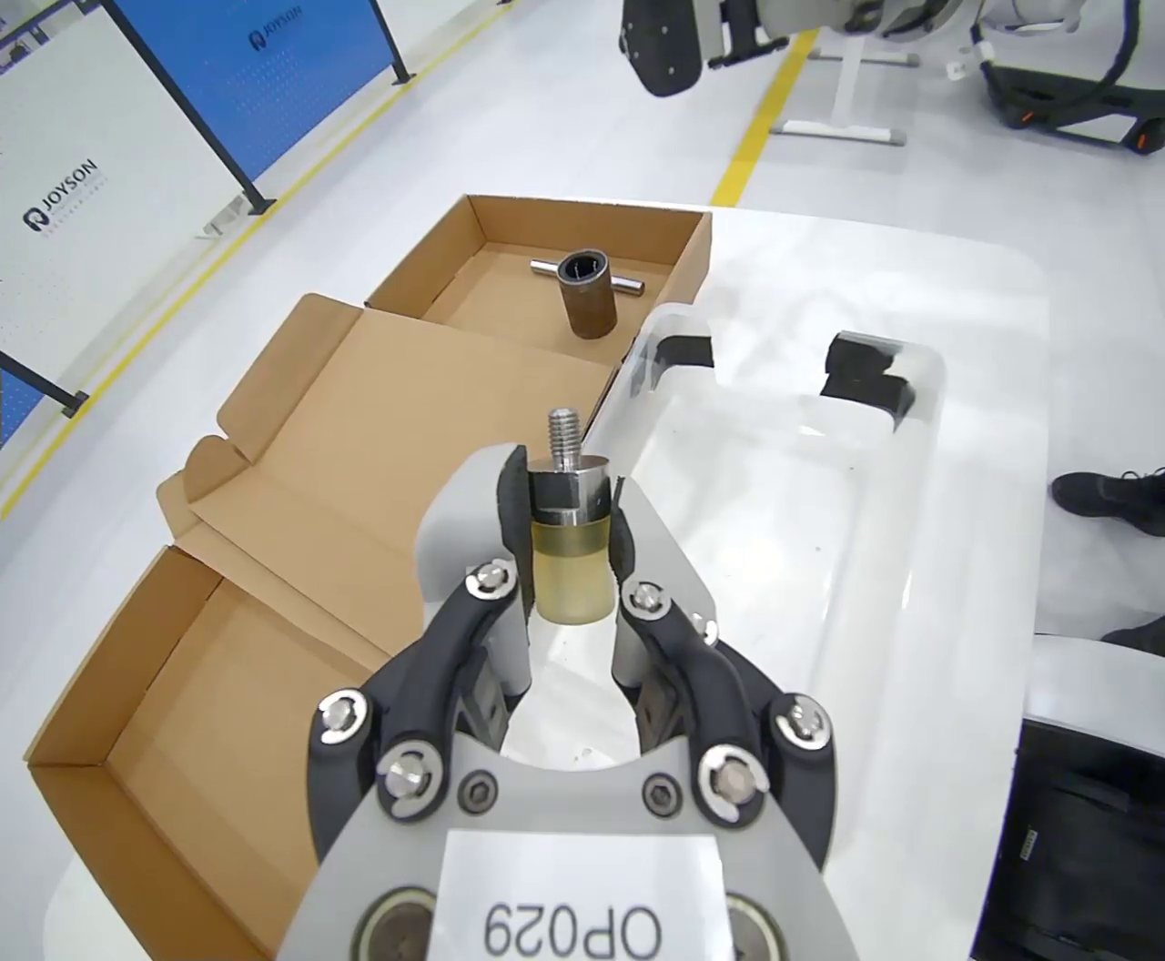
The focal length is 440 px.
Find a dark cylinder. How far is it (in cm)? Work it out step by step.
Pixel: (584, 271)
Opposite edges: (563, 298), (613, 290)
Size in pixels = √((613 − 563)² + (298 − 290)²) = 51 px
True size ≈ 4.9 cm
Distance = focal length × true size ÷ size in pixels = 440 × 4.9 ÷ 51 = 42.3 cm
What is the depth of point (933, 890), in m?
0.218
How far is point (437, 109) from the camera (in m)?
2.527
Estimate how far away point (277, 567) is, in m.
0.332
